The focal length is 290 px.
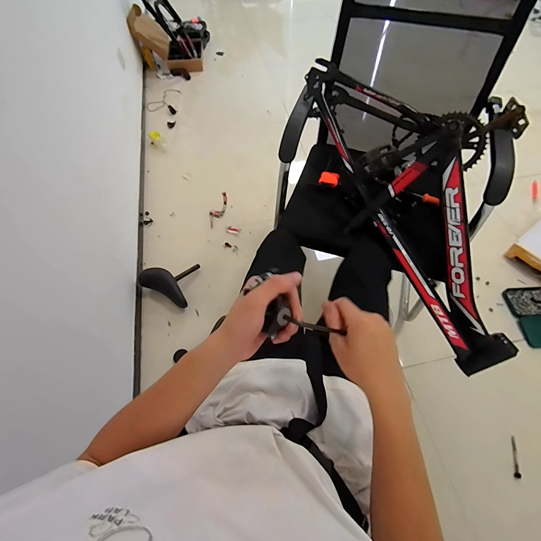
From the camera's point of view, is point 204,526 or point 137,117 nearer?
point 204,526

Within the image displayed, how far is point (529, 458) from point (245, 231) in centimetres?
127.1

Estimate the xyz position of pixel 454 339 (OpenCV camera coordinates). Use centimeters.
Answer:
(43.9, 16.4, 69.5)

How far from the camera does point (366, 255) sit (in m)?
0.684

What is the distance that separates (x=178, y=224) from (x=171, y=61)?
1544 millimetres

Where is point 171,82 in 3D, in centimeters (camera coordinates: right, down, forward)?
(-70.7, -134.6, 209.2)

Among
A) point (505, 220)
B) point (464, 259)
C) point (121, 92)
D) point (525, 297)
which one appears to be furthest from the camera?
point (121, 92)

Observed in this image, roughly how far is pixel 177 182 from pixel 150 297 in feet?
2.119

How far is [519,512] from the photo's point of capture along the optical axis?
32.53 inches

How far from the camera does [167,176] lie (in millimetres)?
1553

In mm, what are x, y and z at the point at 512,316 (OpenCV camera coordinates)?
(928, 177, 1117)

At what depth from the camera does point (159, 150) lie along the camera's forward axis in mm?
1668

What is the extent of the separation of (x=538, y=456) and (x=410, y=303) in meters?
0.566

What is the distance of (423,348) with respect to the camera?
42.18 inches

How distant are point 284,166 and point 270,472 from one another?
0.661 meters

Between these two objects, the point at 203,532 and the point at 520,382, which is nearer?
the point at 203,532

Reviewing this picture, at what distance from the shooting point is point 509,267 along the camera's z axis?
123.7 centimetres

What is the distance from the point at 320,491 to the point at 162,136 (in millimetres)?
1913

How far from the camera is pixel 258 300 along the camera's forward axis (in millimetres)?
320

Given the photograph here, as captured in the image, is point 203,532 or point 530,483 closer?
point 203,532

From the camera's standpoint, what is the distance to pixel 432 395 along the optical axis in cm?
98.9

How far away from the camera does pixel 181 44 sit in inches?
83.56

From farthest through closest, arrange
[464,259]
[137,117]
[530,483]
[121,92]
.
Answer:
[137,117] → [121,92] → [530,483] → [464,259]
